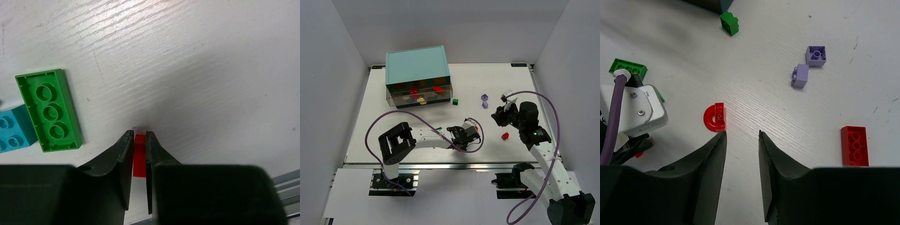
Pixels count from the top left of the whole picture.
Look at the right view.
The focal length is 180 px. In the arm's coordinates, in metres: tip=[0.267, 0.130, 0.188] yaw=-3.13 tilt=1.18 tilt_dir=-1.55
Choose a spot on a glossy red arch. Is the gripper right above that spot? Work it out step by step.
Glossy red arch: at (715, 117)
Going straight down, the gripper lands at: (748, 154)
Error right in the picture ≈ -0.059 m
Error up in the picture ≈ 0.061 m
Picture right, in the arm's axes = (cos(yaw), sin(yaw)) = (cos(-3.13), sin(-3.13)) = (-1.000, -0.012)
Picture up, in the arm's axes = (-sin(yaw), cos(yaw)) = (0.012, -1.000)
Move = error right × picture right + error up × picture up = -0.059 × (-1.000, -0.012) + 0.061 × (0.012, -1.000) = (0.060, -0.060) m
Target = tip + move = (0.267, 0.130) + (0.060, -0.060) = (0.327, 0.070) m
Distance to move = √(0.060² + (-0.060)²) = 0.085 m
Lined up (within 0.02 m)? 0.085 ≥ 0.02, so no
